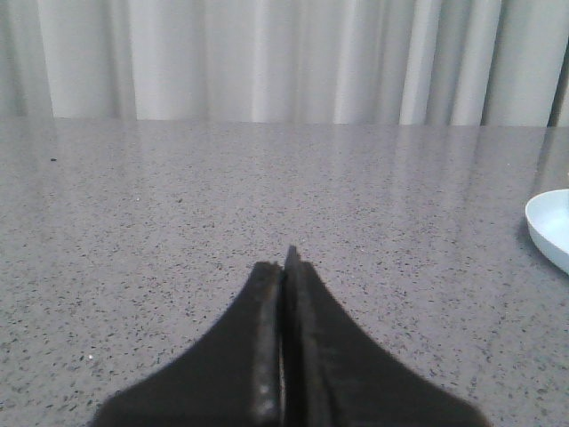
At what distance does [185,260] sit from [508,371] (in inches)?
7.99

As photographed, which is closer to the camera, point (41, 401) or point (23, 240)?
point (41, 401)

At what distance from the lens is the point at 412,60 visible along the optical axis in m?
0.683

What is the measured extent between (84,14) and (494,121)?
673 mm

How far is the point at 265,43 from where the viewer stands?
661mm

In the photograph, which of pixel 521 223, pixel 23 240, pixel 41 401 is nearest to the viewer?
pixel 41 401

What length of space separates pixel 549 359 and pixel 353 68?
1.764 ft

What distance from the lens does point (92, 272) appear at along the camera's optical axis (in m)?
0.286

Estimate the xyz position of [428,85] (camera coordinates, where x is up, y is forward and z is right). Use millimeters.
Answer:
(172, 699, 229)

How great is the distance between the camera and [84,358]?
215 millimetres

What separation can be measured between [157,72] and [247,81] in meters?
0.136

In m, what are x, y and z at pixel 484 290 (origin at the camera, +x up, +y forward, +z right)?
(-0.061, 0.278, 0.126)

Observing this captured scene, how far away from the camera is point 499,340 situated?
0.236 m

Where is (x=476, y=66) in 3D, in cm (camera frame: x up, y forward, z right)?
(20.0, 69.2, 30.0)

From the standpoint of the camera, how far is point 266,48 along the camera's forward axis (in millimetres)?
665

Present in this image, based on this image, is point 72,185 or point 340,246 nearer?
point 340,246

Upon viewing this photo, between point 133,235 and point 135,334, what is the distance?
116 mm

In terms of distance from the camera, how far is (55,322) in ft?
0.786

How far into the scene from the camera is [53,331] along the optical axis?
23.3 centimetres

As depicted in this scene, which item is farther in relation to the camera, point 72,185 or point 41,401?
point 72,185

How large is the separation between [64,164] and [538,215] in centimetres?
46.9

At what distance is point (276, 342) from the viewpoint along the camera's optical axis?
0.081 m

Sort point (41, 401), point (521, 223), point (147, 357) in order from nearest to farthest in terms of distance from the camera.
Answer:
point (41, 401) → point (147, 357) → point (521, 223)
